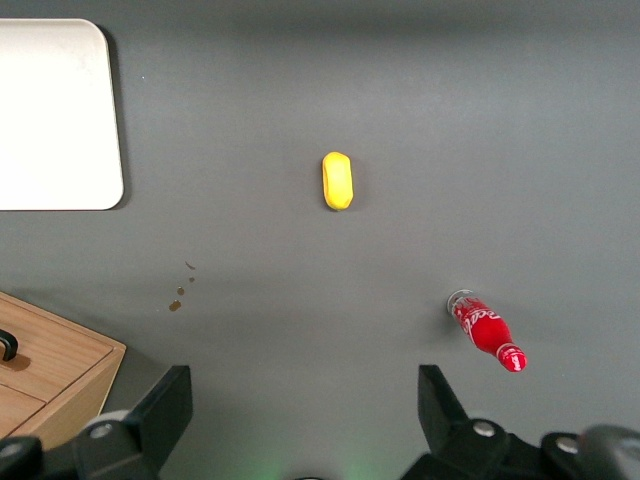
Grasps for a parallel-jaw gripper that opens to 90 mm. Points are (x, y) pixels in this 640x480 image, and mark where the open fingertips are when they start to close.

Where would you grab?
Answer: [[317, 182], [357, 179]]

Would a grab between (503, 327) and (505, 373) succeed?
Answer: Yes

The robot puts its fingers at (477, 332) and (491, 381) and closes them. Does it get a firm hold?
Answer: No

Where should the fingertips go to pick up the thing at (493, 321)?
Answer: [[485, 363], [517, 331]]

